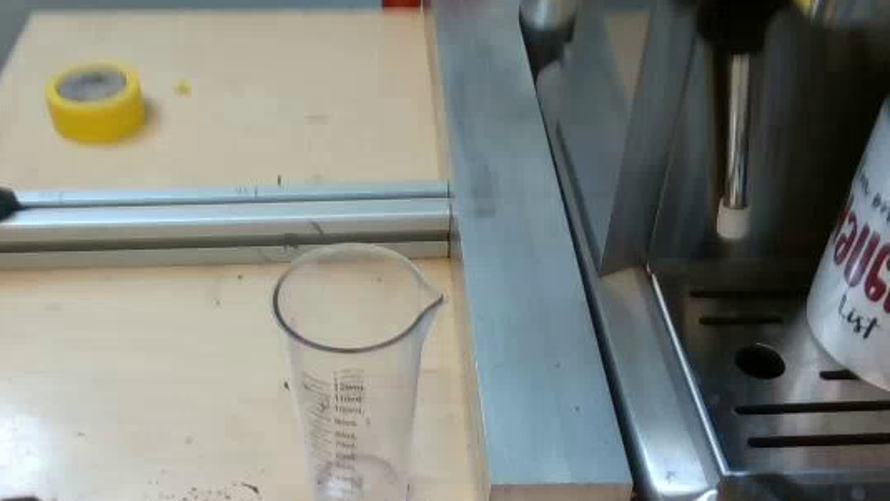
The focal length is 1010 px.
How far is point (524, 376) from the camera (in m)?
0.40
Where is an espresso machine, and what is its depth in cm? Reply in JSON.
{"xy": [717, 85], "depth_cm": 37.1}
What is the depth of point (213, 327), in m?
0.49
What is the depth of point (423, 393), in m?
0.46
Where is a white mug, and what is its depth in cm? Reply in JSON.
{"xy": [847, 310], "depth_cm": 37.9}
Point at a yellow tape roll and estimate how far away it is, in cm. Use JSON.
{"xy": [93, 99], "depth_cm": 60.1}
